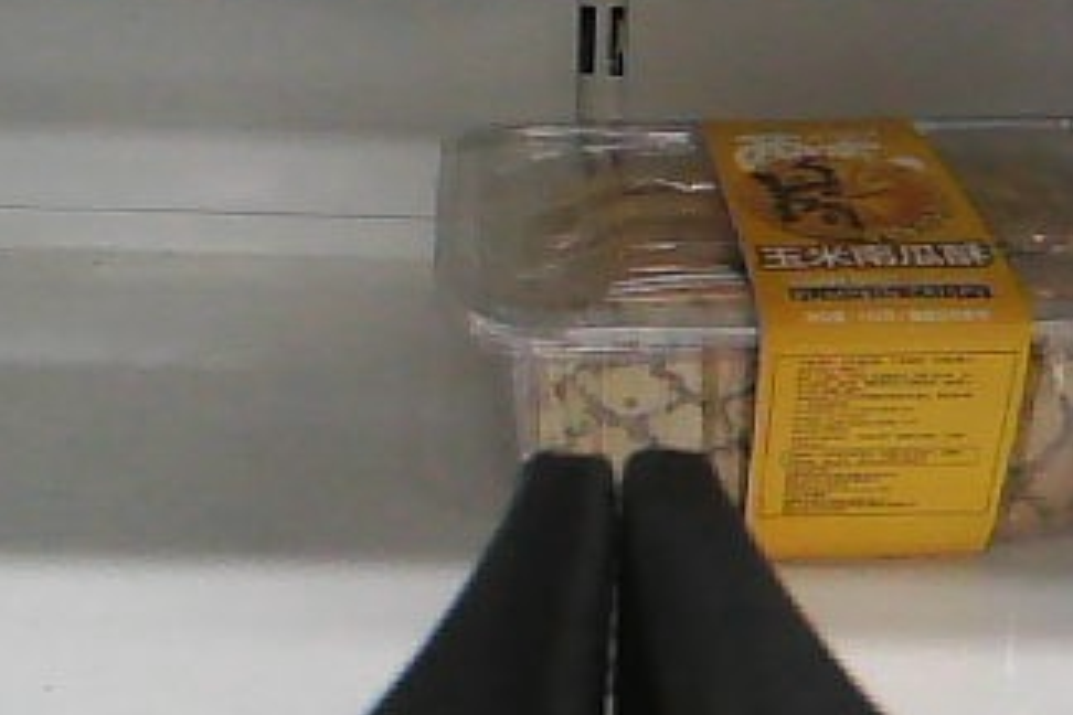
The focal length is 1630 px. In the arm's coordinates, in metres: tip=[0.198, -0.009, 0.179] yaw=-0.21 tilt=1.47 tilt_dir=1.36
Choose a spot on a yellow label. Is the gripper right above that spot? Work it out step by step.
Yellow label: at (839, 319)
Spot straight below the gripper: below the picture
Offset right in the picture ≈ 0.065 m
Offset up in the picture ≈ 0.274 m
Picture right, in the arm's axes = (cos(yaw), sin(yaw)) = (cos(-0.21), sin(-0.21)) = (0.978, -0.208)
Picture up, in the arm's axes = (-sin(yaw), cos(yaw)) = (0.208, 0.978)
Move = offset right × picture right + offset up × picture up = 0.065 × (0.978, -0.208) + 0.274 × (0.208, 0.978) = (0.121, 0.254) m
Target = tip + move = (0.198, -0.009) + (0.121, 0.254) = (0.319, 0.245) m
Length of the move = √(0.121² + 0.254²) = 0.281 m
Lined up (within 0.02 m)? 0.281 ≥ 0.02, so no
